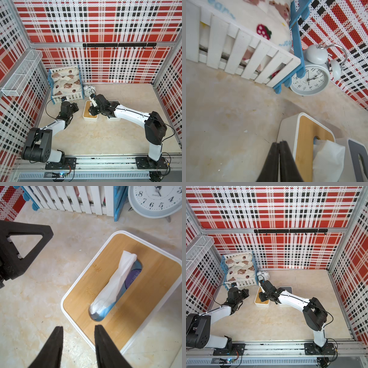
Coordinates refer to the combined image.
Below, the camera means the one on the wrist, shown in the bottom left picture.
length of the tissue box @ (x=151, y=283): 0.19 m.
